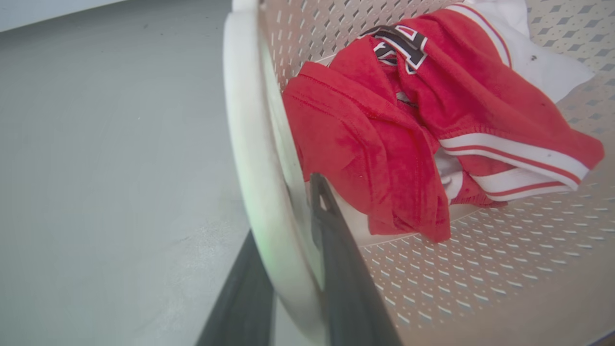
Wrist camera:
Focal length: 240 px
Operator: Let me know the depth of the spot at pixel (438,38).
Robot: about 192mm
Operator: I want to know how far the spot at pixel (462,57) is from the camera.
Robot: about 191mm
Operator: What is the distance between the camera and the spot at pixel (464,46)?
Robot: about 185mm
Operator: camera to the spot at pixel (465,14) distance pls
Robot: about 194mm
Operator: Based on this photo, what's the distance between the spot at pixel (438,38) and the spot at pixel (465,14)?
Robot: about 35mm
